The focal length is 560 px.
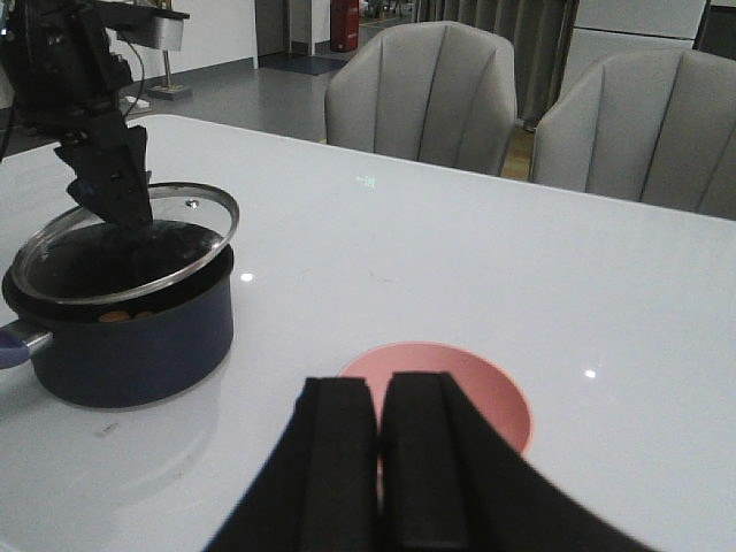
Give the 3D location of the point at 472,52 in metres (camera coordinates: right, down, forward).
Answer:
(0.246, -0.482, 1.305)

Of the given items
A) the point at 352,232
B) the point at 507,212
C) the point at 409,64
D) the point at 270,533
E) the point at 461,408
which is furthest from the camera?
the point at 409,64

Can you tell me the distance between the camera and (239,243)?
0.692 meters

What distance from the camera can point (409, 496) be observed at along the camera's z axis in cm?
7.9

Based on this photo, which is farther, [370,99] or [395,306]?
[370,99]

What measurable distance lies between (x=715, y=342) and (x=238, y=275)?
0.488 metres

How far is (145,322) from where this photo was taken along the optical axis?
0.400 meters

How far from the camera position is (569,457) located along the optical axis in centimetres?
41.8

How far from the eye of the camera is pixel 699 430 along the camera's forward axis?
0.448 m

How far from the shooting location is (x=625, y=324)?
0.572 m

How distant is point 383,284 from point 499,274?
0.138 metres

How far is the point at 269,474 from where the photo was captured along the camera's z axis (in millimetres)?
80

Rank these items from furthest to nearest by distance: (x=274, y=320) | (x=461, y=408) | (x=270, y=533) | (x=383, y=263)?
1. (x=383, y=263)
2. (x=274, y=320)
3. (x=461, y=408)
4. (x=270, y=533)

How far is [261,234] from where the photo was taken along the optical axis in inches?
28.21

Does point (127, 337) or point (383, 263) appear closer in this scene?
point (127, 337)

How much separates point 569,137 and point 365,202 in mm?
587

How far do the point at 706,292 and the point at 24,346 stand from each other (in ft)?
2.144

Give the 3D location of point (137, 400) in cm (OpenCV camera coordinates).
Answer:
(-17.5, 10.6, 43.9)

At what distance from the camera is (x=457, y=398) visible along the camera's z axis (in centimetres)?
10.0

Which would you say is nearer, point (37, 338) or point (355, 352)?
point (37, 338)

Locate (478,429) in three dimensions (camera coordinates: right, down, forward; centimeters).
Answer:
(1.8, 2.6, 8.9)

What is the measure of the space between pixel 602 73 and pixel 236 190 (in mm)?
807

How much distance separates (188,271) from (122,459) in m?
0.139
